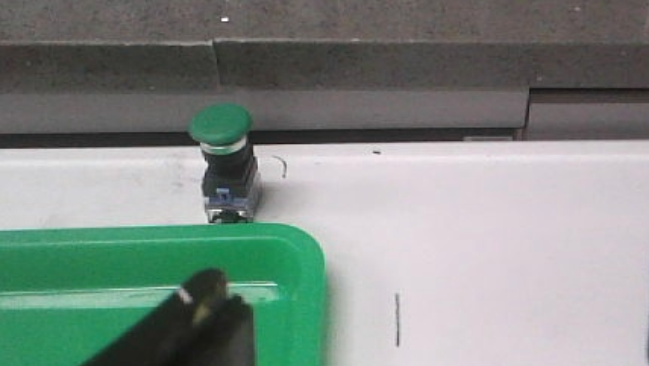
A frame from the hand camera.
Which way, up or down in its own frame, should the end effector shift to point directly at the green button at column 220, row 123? down
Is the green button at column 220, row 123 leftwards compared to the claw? yes
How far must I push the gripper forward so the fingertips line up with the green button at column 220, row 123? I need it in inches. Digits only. 13.4
